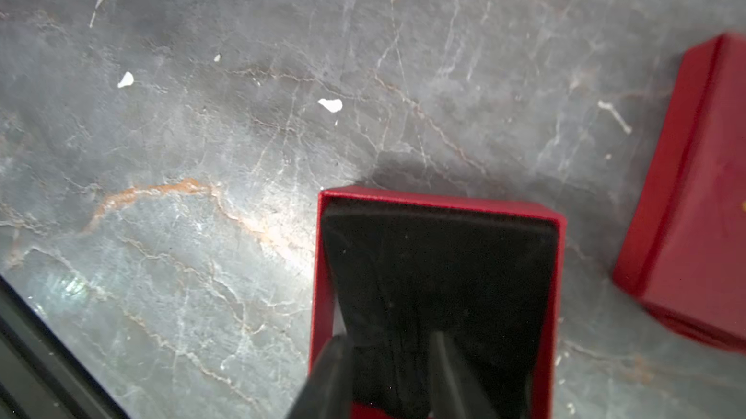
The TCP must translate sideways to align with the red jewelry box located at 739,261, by 4 inches to the right.
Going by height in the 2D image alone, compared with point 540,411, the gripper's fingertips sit higher.
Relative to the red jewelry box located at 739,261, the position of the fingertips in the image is lower.
